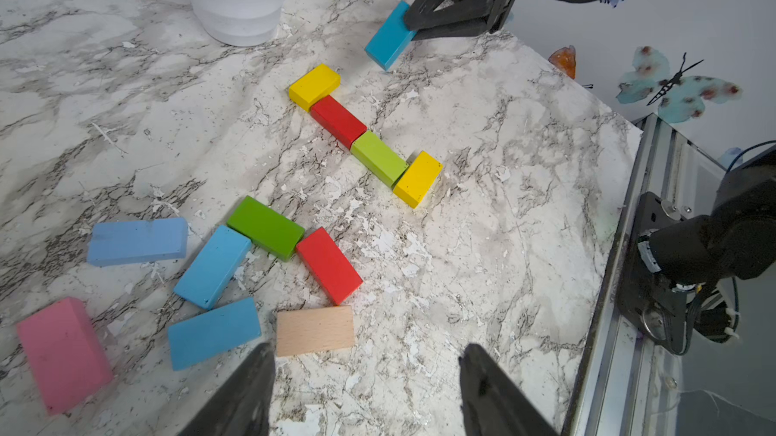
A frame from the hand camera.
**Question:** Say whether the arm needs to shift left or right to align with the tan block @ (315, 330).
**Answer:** Left.

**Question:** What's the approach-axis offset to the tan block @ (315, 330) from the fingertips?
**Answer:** ~0.093 metres.

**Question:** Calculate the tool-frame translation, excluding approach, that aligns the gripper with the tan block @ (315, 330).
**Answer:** 0.039 metres left / 0.105 metres down.

